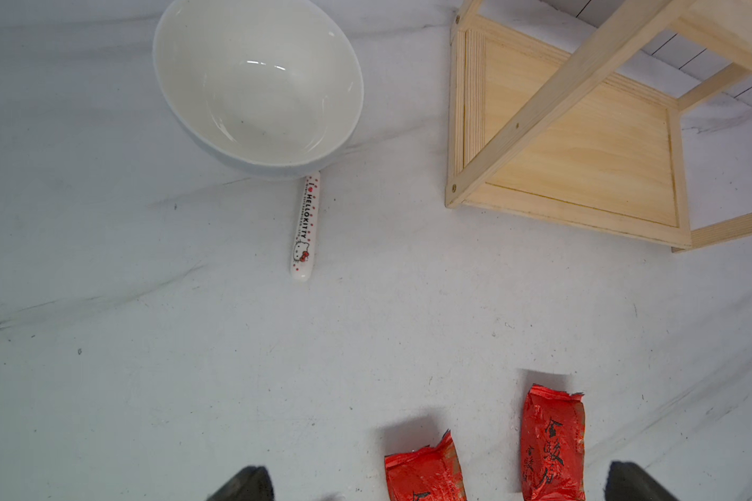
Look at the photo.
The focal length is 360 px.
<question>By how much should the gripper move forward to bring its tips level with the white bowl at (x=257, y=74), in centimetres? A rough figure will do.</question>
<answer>24</answer>
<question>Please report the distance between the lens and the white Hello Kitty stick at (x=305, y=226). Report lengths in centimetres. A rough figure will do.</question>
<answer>27</answer>
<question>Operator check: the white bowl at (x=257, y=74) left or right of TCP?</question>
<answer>left</answer>
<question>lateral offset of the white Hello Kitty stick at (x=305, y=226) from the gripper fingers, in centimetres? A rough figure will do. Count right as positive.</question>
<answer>-9</answer>
